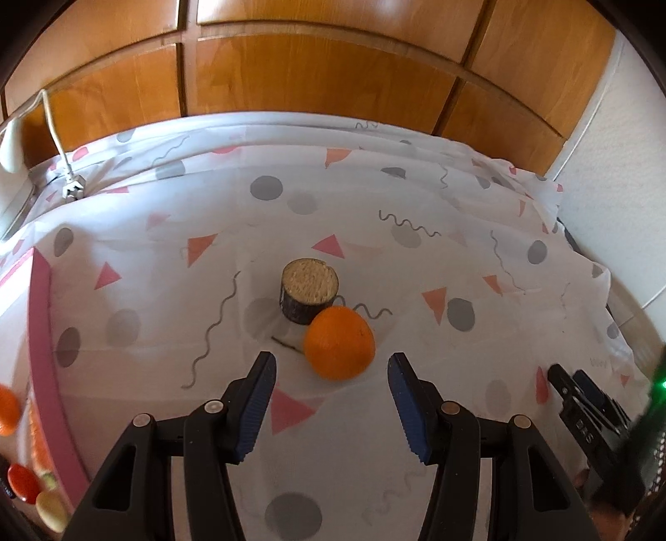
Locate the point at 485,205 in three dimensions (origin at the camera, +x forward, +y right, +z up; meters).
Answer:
(0.279, 0.204, 0.112)

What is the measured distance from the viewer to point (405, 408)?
0.284ft

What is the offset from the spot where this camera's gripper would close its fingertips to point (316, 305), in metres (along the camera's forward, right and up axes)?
(0.014, -0.008, 0.026)

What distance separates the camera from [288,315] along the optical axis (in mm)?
159

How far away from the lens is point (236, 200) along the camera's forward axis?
0.206 meters

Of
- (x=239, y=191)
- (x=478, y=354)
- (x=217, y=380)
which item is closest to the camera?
(x=217, y=380)

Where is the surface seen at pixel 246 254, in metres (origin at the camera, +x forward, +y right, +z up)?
(0.182, -0.063, 0.027)

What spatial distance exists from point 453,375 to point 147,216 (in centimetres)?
28.1

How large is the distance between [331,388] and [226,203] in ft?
0.566

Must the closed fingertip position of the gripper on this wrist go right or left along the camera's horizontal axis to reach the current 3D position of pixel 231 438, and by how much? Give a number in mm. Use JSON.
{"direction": "left", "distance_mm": 30}

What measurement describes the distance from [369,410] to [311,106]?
0.360 m

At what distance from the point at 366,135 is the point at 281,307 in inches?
10.44

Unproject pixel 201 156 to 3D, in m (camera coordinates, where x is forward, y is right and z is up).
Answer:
(0.192, -0.120, 0.125)

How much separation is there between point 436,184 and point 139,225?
31.3 centimetres

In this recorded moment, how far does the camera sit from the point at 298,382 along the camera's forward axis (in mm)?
141

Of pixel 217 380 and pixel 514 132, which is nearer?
pixel 217 380

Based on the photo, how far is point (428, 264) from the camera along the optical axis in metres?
0.214

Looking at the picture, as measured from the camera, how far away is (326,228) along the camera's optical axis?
0.212m

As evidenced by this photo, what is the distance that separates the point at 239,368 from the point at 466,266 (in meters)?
0.217

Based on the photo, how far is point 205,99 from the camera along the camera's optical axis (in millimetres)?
238

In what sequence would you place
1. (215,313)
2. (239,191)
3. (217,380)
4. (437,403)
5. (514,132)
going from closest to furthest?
1. (437,403)
2. (217,380)
3. (215,313)
4. (239,191)
5. (514,132)

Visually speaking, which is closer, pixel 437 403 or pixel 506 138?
pixel 437 403

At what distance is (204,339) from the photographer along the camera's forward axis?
142mm

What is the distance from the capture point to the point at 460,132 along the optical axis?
0.343 metres

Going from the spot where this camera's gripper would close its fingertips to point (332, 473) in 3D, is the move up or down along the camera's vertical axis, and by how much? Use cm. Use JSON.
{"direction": "down", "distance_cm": 6.5}

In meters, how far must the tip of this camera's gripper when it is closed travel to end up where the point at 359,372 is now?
0.020

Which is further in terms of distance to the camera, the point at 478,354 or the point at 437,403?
the point at 478,354
